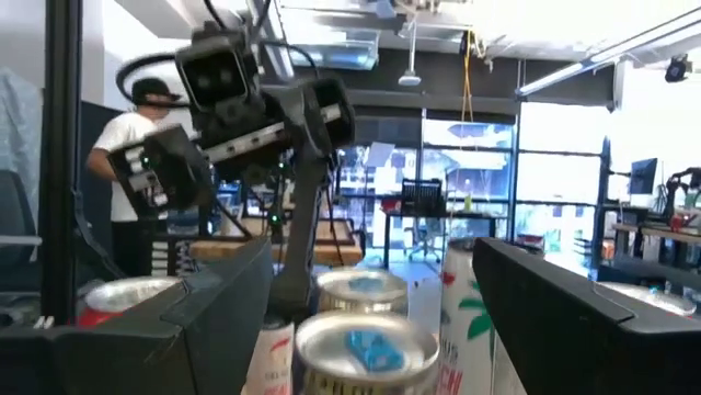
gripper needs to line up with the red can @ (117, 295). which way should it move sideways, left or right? left
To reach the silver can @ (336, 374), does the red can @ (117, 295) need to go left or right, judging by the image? right
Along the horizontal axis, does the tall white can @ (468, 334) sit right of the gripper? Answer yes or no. yes
